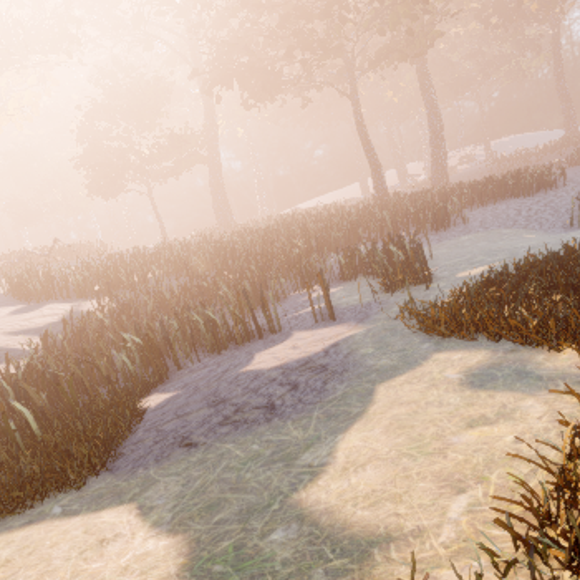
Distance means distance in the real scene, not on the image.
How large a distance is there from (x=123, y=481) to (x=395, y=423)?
3.26 metres

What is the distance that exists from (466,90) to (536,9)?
14.3 m

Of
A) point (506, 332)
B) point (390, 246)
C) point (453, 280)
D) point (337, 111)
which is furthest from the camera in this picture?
point (337, 111)

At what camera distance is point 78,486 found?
242 inches

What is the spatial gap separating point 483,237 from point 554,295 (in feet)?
41.4

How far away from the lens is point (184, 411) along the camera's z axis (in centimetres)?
815

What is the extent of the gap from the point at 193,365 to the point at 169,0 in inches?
1346

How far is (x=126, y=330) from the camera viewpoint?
15460 millimetres

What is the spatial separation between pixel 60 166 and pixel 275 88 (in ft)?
109

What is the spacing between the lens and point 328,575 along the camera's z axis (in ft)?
11.1

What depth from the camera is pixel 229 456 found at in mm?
5867

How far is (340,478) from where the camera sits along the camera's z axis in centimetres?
469

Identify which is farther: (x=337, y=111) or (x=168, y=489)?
(x=337, y=111)

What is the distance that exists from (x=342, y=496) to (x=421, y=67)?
45762 millimetres

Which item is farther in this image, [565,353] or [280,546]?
[565,353]

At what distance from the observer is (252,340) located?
486 inches

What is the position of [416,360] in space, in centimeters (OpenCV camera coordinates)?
(175, 105, 751)

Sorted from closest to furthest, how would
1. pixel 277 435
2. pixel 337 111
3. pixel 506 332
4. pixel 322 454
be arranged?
pixel 322 454
pixel 277 435
pixel 506 332
pixel 337 111

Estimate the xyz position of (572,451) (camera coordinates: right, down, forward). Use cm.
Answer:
(212, 125, 402)

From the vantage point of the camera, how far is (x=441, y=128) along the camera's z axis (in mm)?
45240

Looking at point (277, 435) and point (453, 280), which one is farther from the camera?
point (453, 280)

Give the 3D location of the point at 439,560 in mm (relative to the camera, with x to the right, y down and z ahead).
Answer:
(962, 1763, 3267)

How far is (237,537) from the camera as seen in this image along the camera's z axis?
412 cm
